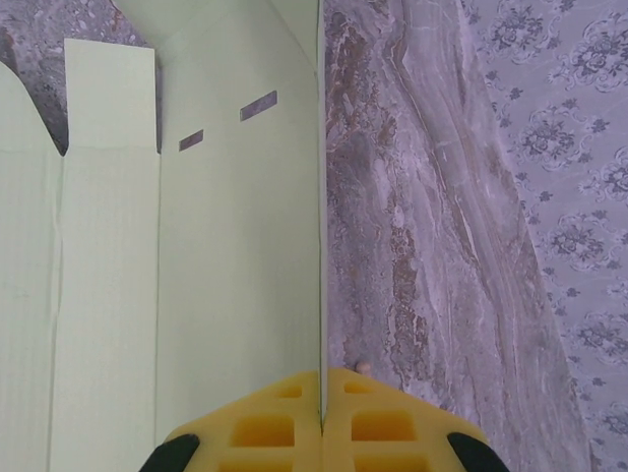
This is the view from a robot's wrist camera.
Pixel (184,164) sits 0.168 m from the camera.
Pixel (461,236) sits 0.358 m from the camera.
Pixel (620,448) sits 0.468 m from the camera.
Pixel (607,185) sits 0.386 m from the camera.
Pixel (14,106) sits 0.165 m from the camera.
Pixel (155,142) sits 0.181 m from the camera.
